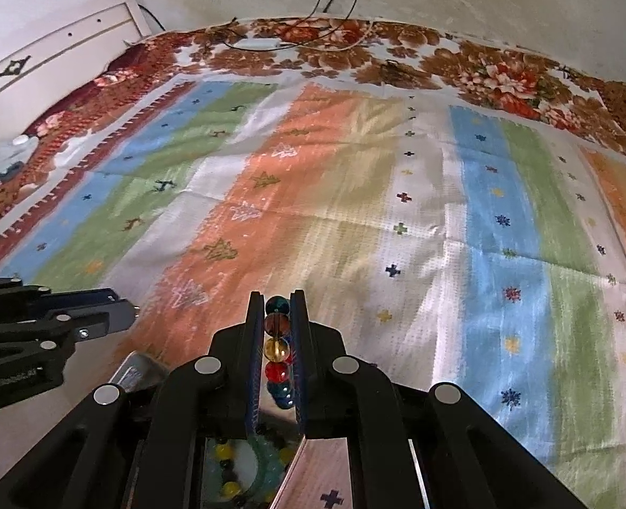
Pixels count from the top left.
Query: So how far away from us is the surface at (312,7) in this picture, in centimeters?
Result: Roughly 83.5 cm from the viewpoint.
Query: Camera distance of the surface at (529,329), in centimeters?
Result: It's 28.5 cm away.
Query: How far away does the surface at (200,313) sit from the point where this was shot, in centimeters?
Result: Maybe 30.5 cm.
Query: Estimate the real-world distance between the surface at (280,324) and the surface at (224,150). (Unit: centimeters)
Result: I'd say 44.6 cm.
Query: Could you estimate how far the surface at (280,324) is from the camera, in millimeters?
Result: That's 116 mm.
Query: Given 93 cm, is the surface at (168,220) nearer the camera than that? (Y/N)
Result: Y
